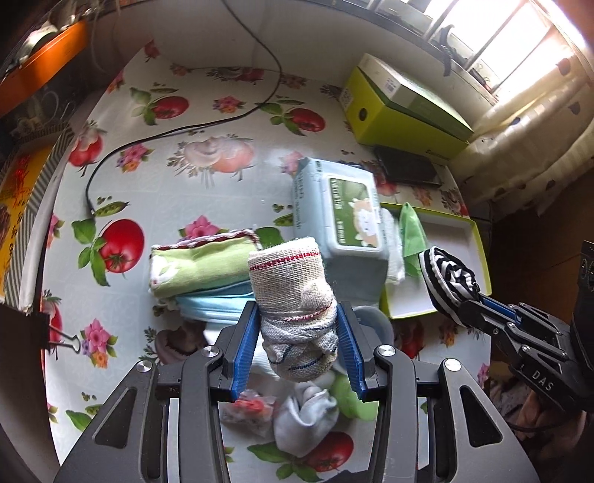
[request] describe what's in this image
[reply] A black and blue gripper holds a rolled cream cloth item over a table with a fruit and flower print cover, with folded cloths, a wipes pack and boxes on it, while a second gripper at the right holds something striped black and white.
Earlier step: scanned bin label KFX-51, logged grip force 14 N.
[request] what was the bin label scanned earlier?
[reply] KFX-51
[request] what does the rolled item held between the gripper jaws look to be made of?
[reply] Woven or knitted fabric
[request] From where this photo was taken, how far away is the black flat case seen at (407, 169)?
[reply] 379 mm
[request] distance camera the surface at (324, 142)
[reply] 350 mm
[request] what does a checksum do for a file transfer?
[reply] It lets you check that the data wasn't corrupted or changed along the way.
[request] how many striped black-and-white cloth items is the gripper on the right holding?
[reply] It's holding one.
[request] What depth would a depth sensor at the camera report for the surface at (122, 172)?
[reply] 237 mm
